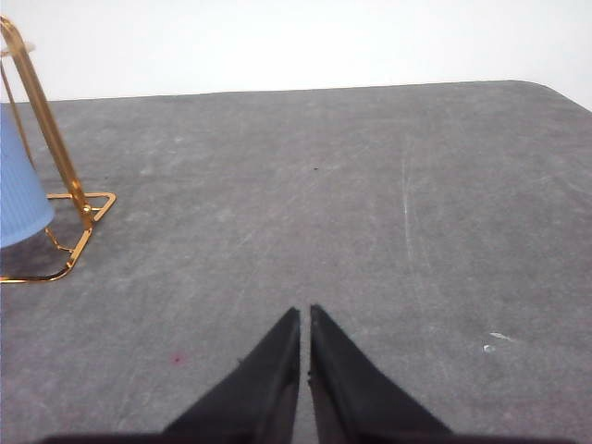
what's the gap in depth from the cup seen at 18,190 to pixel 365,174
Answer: 15.1 cm.
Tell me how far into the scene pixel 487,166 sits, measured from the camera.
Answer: 44.1 cm.
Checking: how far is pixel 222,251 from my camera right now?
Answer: 33.6 cm.
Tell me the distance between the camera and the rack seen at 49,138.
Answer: 31.6 cm.
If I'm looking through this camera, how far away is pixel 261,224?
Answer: 36.6 cm.
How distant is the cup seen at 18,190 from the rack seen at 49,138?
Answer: 5.1 cm.
